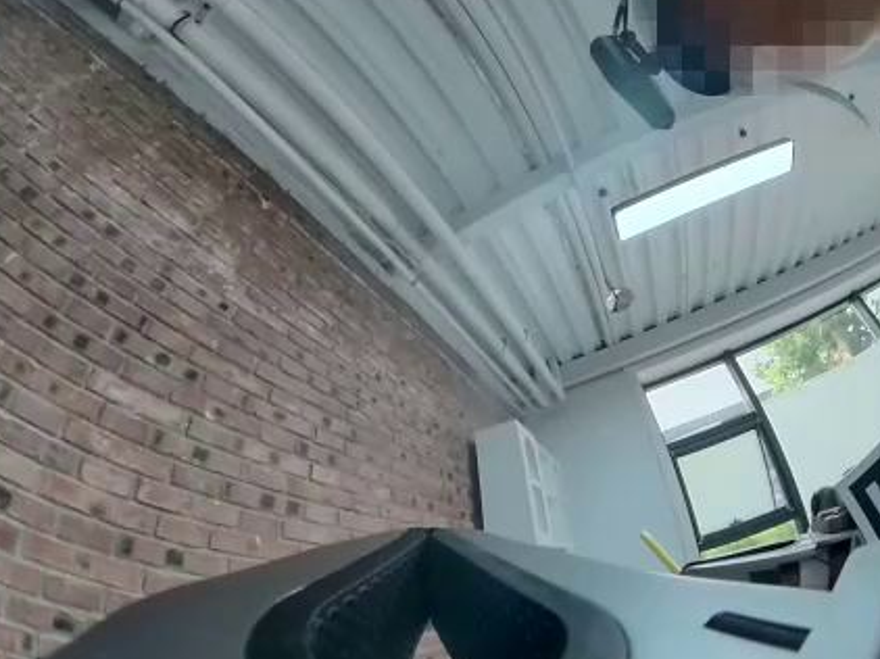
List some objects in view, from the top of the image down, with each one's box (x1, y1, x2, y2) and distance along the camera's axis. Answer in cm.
- white ceiling pipe: [544, 204, 609, 342]; 180.1 cm
- white cabinet: [475, 421, 571, 551]; 149.5 cm

